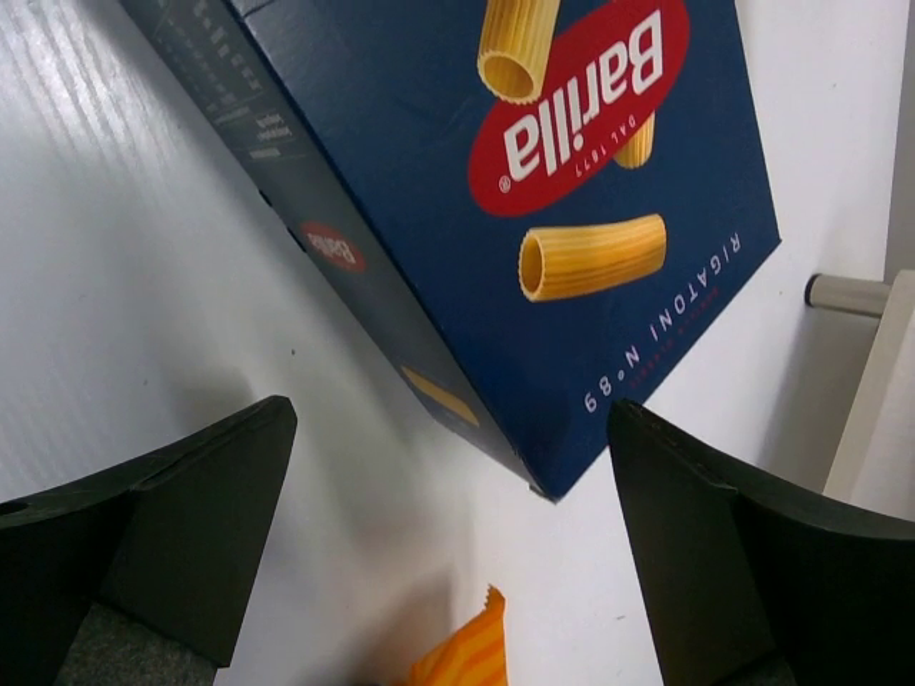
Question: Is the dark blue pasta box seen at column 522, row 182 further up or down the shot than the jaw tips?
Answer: Up.

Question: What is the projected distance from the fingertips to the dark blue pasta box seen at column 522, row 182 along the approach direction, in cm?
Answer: ~3.5 centimetres.

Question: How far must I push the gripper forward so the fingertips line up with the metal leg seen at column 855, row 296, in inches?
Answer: ~7.2 inches.

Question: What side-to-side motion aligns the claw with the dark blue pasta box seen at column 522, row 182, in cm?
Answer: Right by 1.8 centimetres.

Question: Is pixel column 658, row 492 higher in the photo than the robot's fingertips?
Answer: No.

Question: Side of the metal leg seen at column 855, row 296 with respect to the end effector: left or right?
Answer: Right.

